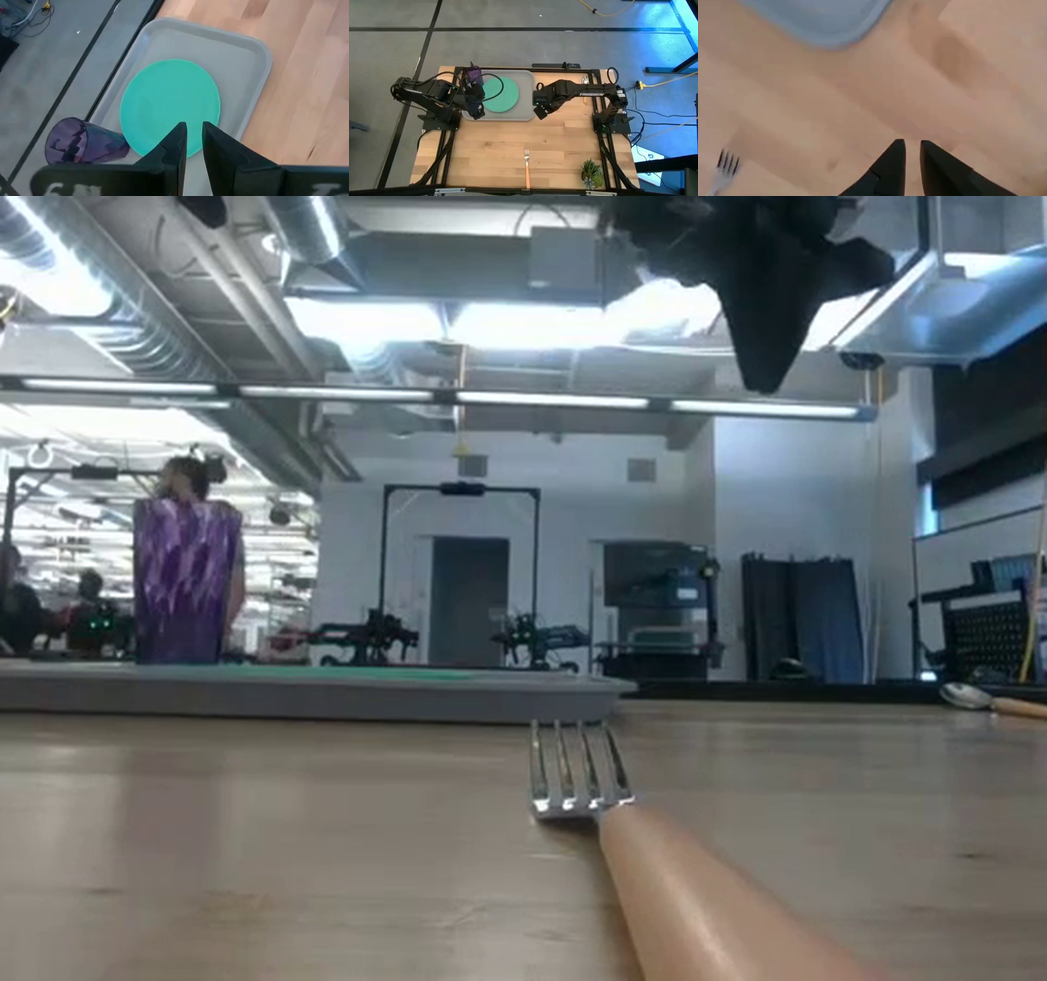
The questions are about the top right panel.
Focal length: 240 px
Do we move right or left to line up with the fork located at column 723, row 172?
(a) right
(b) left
b

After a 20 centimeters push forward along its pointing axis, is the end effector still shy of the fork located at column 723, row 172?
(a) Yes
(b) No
b

